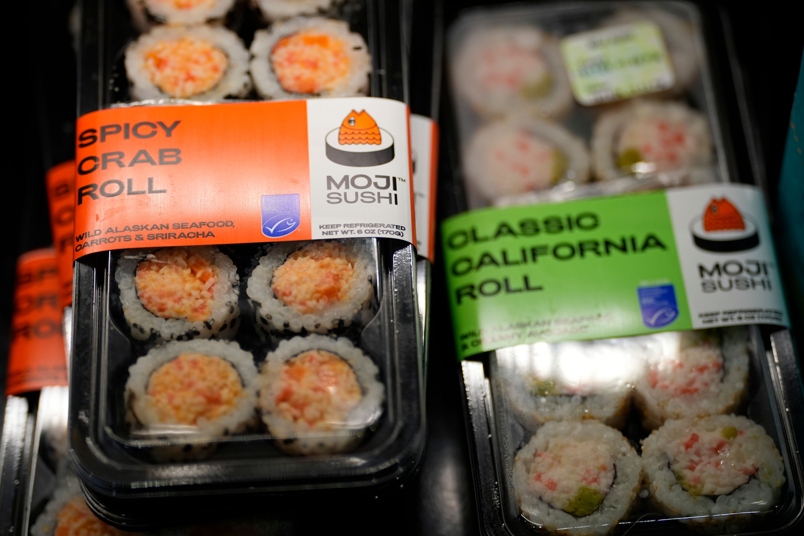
real length of the orange label at (x=241, y=174): 91mm.
the orange crab filling at (x=195, y=389) - width: 24mm.
the paper label band at (x=613, y=268) long side: 100mm.
the sushi roll piece at (x=712, y=469) width estimate: 39mm.
the paper label band at (x=613, y=268) or the orange crab filling at (x=195, y=389) in front: The orange crab filling.
depth reading for the orange label at (x=241, y=174): 240mm.
